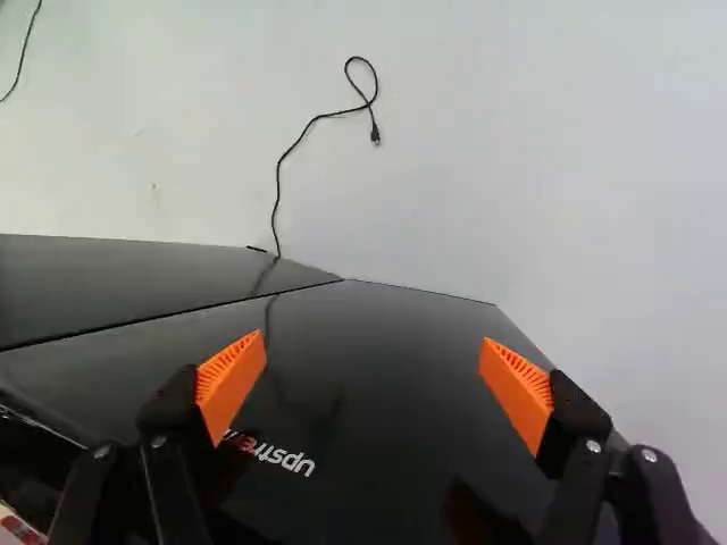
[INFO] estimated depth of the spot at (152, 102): 1.077 m
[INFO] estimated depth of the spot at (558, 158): 0.720 m
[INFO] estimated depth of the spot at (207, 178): 1.033 m
